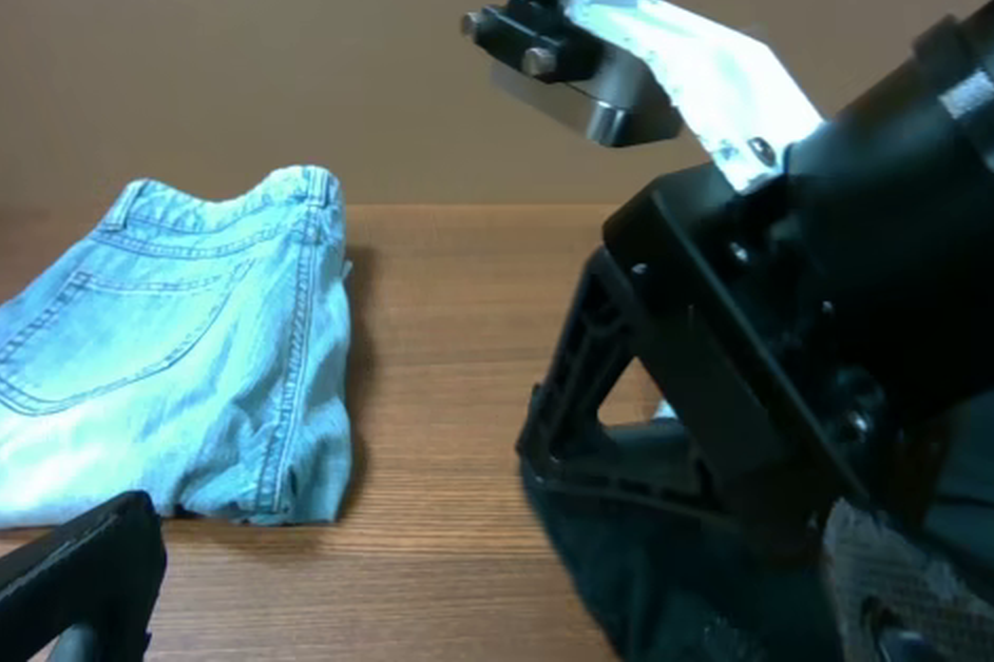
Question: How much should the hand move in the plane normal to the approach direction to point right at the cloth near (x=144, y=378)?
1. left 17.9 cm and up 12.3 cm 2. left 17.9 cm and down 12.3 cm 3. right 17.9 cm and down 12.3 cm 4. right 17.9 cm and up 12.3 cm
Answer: 2

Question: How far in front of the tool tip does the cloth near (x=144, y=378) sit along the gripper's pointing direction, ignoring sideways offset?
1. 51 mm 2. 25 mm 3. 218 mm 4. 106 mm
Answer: 3

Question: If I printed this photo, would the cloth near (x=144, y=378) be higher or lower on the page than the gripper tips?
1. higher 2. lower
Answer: 1

